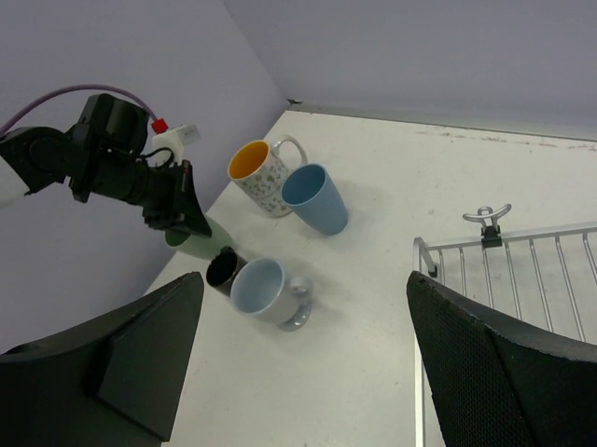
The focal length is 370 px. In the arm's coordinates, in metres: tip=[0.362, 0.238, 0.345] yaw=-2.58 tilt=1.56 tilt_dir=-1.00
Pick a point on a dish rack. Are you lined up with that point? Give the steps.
Dish rack: at (535, 275)
Spot straight below the gripper: (460, 424)
Offset right in the image ~ 0.119 m
Offset up in the image ~ 0.142 m
Image right, in the arm's axes = (cos(yaw), sin(yaw)) = (cos(-2.58), sin(-2.58)) = (-0.846, -0.533)
Image up, in the arm's axes = (-sin(yaw), cos(yaw)) = (0.533, -0.846)
Move = offset right * image right + offset up * image up = 0.119 * (-0.846, -0.533) + 0.142 * (0.533, -0.846) = (-0.025, -0.184) m
New position = tip + move = (0.362, 0.238) + (-0.025, -0.184) = (0.337, 0.054) m
Length of the move = sqrt((-0.025)**2 + (-0.184)**2) = 0.186 m
Lined up (within 0.02 m)? 0.186 >= 0.02, so no
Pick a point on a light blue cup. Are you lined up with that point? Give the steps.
Light blue cup: at (324, 205)
Spot straight below the gripper: (460, 424)
Offset right in the image ~ -0.105 m
Offset up in the image ~ 0.281 m
Image right, in the arm's axes = (cos(yaw), sin(yaw)) = (cos(-2.58), sin(-2.58)) = (-0.846, -0.533)
Image up, in the arm's axes = (-sin(yaw), cos(yaw)) = (0.533, -0.846)
Move = offset right * image right + offset up * image up = -0.105 * (-0.846, -0.533) + 0.281 * (0.533, -0.846) = (0.239, -0.182) m
New position = tip + move = (0.362, 0.238) + (0.239, -0.182) = (0.601, 0.056) m
Length of the move = sqrt(0.239**2 + (-0.182)**2) = 0.300 m
Lined up (within 0.02 m)? 0.300 >= 0.02, so no
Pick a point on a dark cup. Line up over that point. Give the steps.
Dark cup: at (227, 264)
Spot straight below the gripper: (460, 424)
Offset right in the image ~ -0.277 m
Offset up in the image ~ 0.237 m
Image right, in the arm's axes = (cos(yaw), sin(yaw)) = (cos(-2.58), sin(-2.58)) = (-0.846, -0.533)
Image up, in the arm's axes = (-sin(yaw), cos(yaw)) = (0.533, -0.846)
Move = offset right * image right + offset up * image up = -0.277 * (-0.846, -0.533) + 0.237 * (0.533, -0.846) = (0.361, -0.053) m
New position = tip + move = (0.362, 0.238) + (0.361, -0.053) = (0.723, 0.185) m
Length of the move = sqrt(0.361**2 + (-0.053)**2) = 0.365 m
Lined up already (within 0.02 m)? 0.365 >= 0.02, so no
